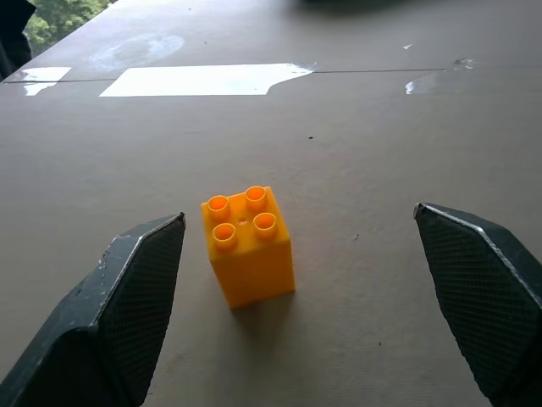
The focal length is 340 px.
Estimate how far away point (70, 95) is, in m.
0.34
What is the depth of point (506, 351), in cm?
6.4
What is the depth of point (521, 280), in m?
0.06
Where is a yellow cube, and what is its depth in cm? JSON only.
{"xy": [248, 245], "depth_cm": 12.5}
